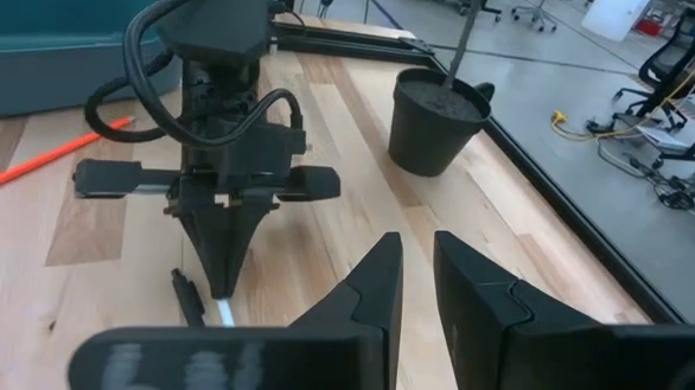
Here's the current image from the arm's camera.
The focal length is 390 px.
Does the orange pencil appear on the left or right relative to the tool tip?

left

camera to the orange pencil distance pls
(Unit: millimeters) Roughly is fine. Digits only.

343

